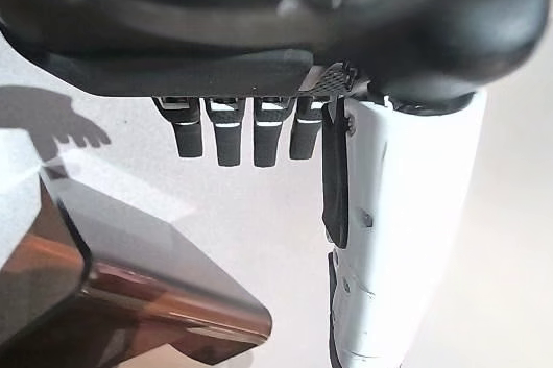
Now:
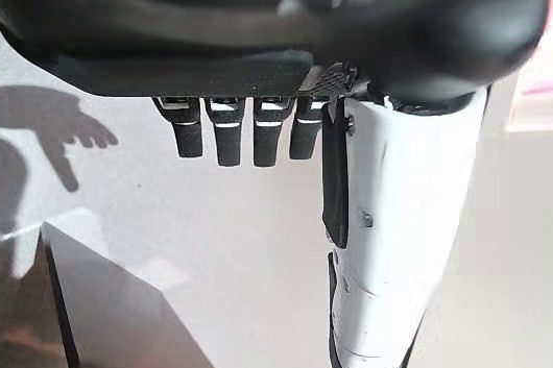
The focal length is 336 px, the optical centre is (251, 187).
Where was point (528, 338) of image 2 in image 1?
[532, 227]
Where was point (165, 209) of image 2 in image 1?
[158, 143]
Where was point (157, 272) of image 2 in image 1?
[162, 206]
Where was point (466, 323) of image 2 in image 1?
[472, 223]
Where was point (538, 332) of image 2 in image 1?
[542, 219]
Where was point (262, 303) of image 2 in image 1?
[270, 226]
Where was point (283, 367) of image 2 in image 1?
[299, 282]
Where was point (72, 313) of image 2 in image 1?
[79, 224]
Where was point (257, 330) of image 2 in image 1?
[269, 252]
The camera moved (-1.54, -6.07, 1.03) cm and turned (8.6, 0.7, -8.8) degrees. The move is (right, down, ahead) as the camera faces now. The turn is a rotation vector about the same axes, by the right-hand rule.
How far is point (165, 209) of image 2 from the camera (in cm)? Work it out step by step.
In image 1: (158, 143)
Lens distortion: small
Without the rotation = (158, 143) rotated by (-8.6, -0.7, 8.8) degrees = (159, 180)
Shift in y = 180 − 209 = -29 px
Pixels from centre = 180 − 187 = -7 px
Depth = (focal length × move down − pixels from centre × move ahead) ÷ shift = (336 × (-6.07) − (-7) × 1.03) ÷ (-29) = (-2039.52 − (-7.21)) ÷ (-29) = -2032.31 ÷ (-29) = 70.1 cm
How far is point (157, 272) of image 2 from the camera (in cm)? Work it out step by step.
In image 1: (162, 206)
Lens distortion: small
Without the rotation = (162, 206) rotated by (-8.6, -0.7, 8.8) degrees = (150, 243)
Shift in y = 243 − 272 = -29 px
Pixels from centre = 243 − 187 = 56 px
Depth = (focal length × move down − pixels from centre × move ahead) ÷ shift = (336 × (-6.07) − 56 × 1.03) ÷ (-29) = (-2039.52 − 57.68) ÷ (-29) = -2097.2 ÷ (-29) = 72.3 cm
